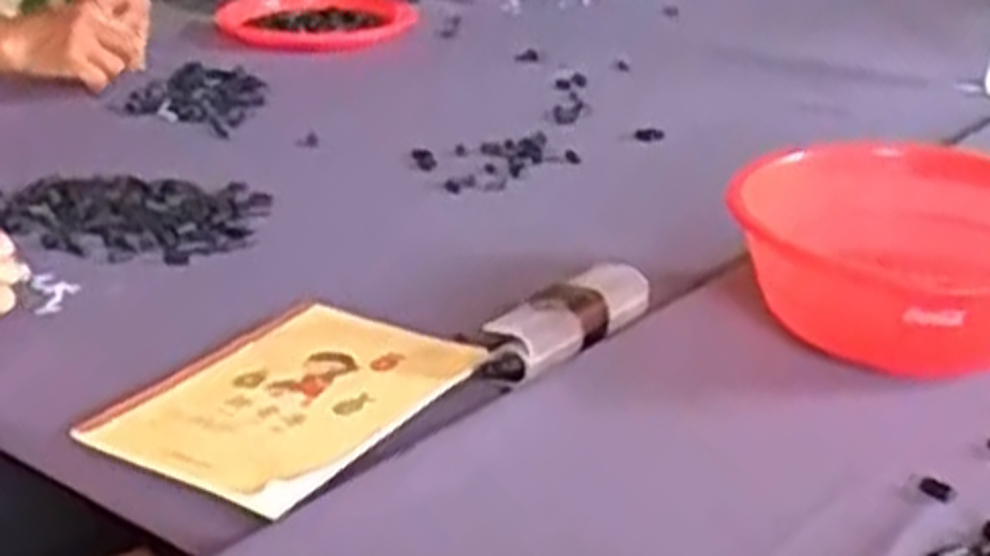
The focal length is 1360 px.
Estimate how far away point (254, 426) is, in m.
0.805
